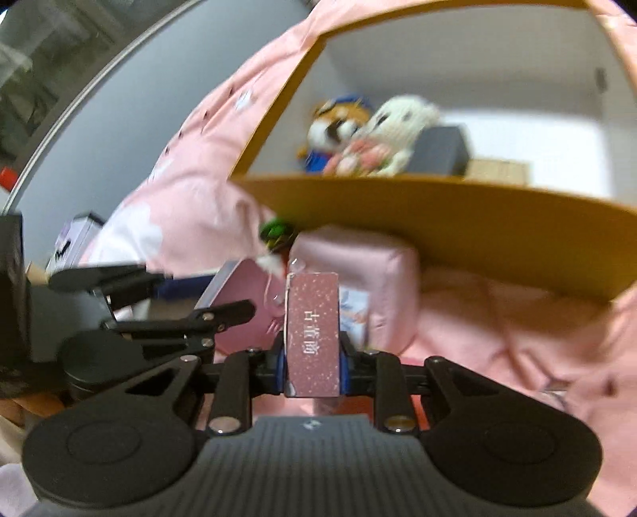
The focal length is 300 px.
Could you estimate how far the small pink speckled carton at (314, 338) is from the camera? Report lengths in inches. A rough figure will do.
4 in
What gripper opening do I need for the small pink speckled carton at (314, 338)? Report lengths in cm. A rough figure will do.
2 cm
